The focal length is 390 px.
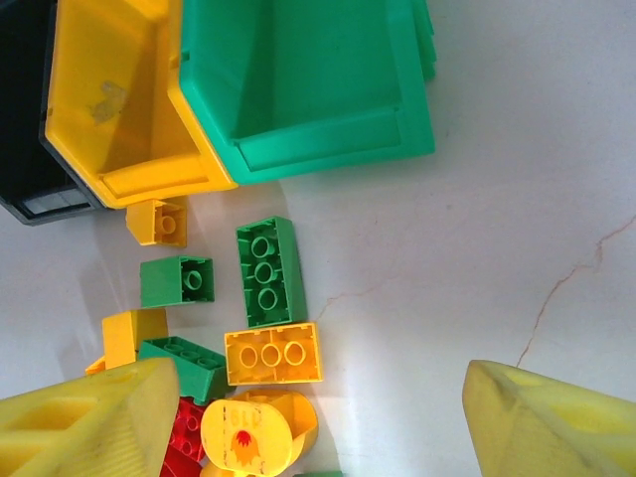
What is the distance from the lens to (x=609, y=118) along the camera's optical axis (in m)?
0.184

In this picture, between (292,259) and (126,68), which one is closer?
(292,259)

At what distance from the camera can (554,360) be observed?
18.2 centimetres

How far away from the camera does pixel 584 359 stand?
177 millimetres

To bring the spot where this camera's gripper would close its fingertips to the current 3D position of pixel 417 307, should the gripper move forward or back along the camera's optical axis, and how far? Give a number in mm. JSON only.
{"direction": "forward", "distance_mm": 120}

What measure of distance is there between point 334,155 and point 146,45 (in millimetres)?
226

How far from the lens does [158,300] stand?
0.855ft

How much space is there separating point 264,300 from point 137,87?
0.211 m

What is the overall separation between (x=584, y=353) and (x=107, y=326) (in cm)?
29.4

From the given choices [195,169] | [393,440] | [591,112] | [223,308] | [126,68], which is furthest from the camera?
[126,68]

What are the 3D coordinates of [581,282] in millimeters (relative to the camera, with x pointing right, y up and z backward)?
(124, -21, -181)

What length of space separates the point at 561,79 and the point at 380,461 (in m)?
0.222

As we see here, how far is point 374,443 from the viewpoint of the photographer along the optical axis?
0.708ft

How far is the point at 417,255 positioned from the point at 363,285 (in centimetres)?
3.6

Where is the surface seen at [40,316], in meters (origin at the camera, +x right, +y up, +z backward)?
(-0.267, -0.075, -0.375)

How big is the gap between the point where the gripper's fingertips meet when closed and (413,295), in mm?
133

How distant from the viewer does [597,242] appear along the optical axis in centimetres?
18.0

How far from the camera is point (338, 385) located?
0.229m

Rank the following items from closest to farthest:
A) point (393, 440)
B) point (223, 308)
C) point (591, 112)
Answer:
1. point (591, 112)
2. point (393, 440)
3. point (223, 308)

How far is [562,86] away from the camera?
0.638ft

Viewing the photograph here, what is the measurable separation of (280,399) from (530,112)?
208 millimetres

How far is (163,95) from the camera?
324 mm

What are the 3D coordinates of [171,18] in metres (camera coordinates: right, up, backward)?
(-0.081, 0.123, -0.216)

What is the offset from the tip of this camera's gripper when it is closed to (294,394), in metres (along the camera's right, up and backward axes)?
(-0.014, -0.061, -0.144)

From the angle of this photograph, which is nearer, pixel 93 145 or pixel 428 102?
pixel 428 102

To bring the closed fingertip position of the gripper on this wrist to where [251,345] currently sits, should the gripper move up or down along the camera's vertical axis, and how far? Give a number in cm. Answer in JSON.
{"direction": "down", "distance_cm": 3.1}

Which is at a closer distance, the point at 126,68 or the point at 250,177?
the point at 250,177
